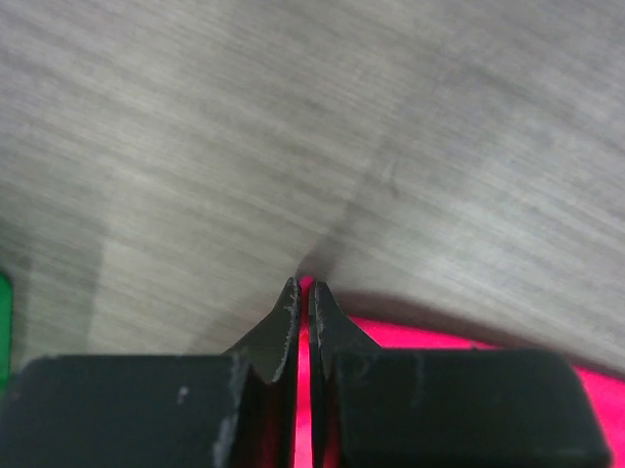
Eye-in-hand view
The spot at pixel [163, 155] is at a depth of 13.7 cm.
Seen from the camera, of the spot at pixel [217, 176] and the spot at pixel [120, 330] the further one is the spot at pixel [120, 330].
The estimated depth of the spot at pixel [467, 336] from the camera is 15.8 cm.
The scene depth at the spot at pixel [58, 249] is 15.7 cm.
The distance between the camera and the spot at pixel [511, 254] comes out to 14.1 cm.
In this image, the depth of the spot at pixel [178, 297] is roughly 16.2 cm.
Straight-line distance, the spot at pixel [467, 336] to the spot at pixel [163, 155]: 13.3 cm.
